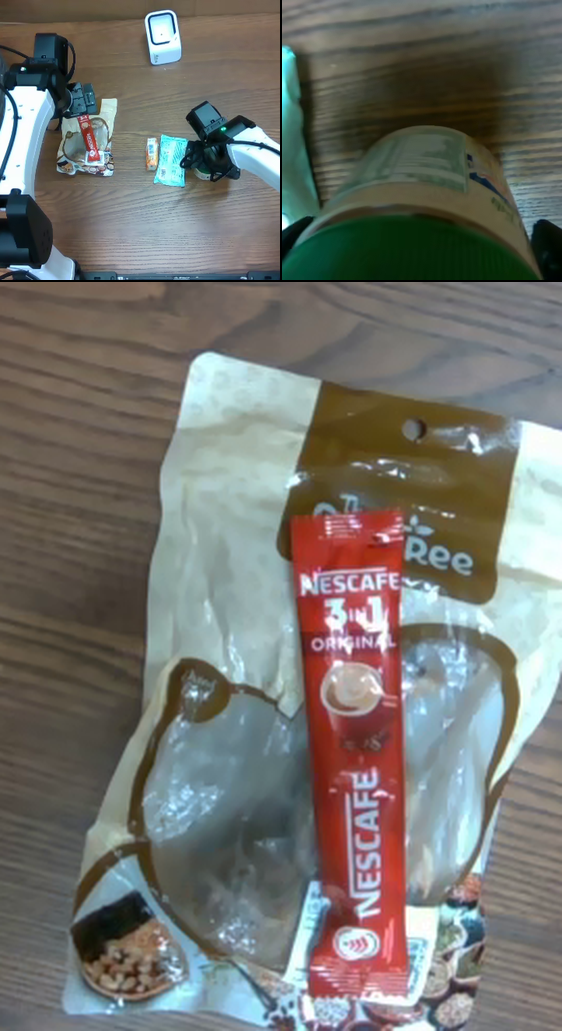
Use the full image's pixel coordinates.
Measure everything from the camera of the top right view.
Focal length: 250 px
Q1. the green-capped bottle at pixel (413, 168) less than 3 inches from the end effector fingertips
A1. Yes

